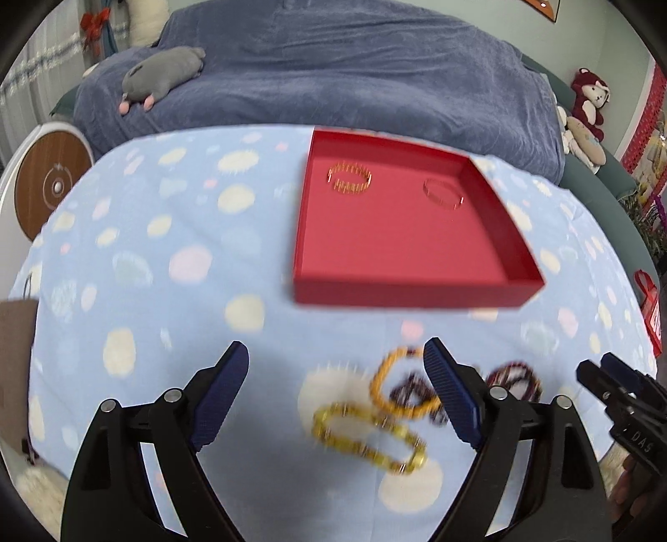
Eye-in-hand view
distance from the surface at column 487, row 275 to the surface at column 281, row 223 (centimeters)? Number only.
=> 23.4
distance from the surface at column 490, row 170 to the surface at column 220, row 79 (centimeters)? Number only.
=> 104.9
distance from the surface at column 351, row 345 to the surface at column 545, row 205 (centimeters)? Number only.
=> 50.8
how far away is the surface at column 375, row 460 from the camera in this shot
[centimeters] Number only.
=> 14.2
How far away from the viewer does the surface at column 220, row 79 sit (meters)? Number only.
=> 0.770
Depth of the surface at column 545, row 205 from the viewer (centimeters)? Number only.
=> 38.7
